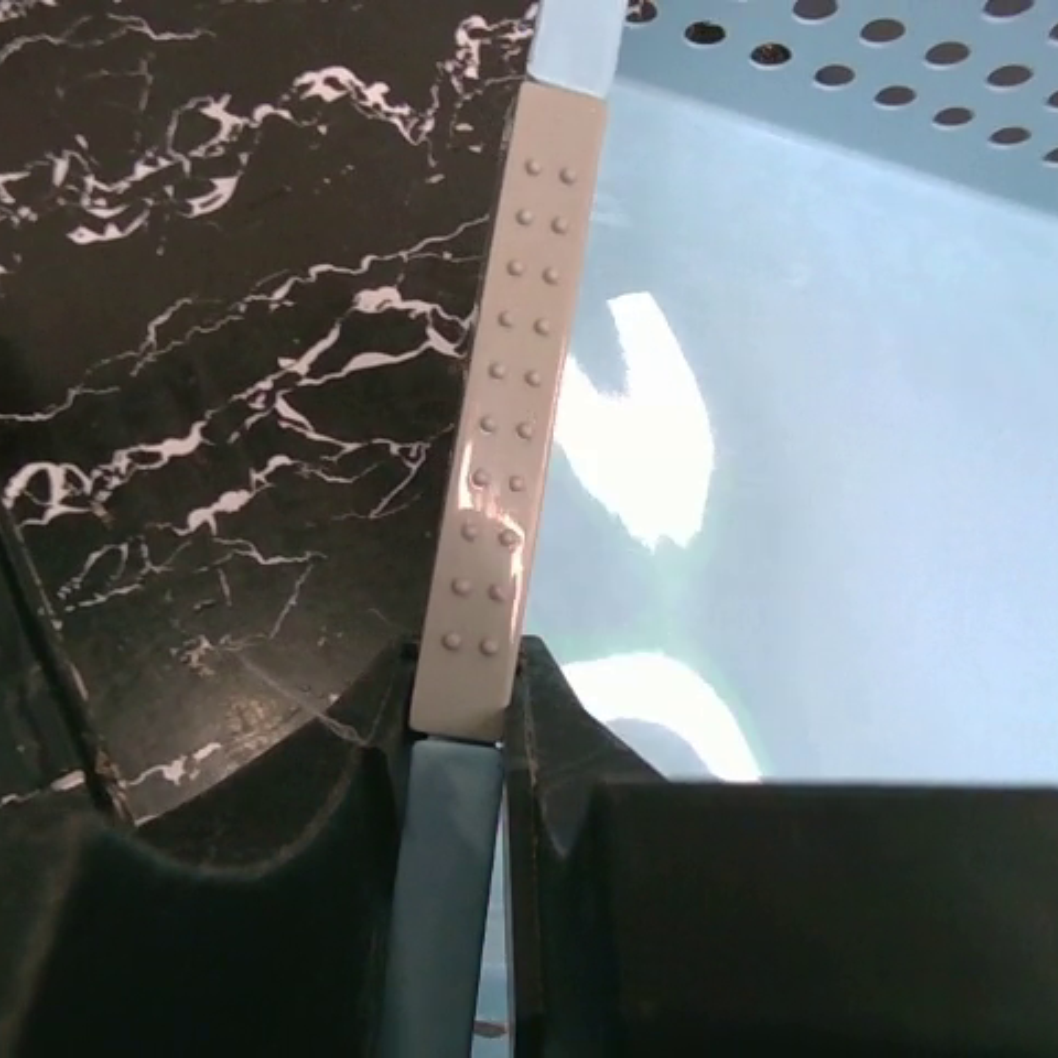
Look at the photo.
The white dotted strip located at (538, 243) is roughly 0.01 meters across.
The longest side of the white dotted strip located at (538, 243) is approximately 0.08 meters.
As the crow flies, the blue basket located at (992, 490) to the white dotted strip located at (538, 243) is 0.14 meters.
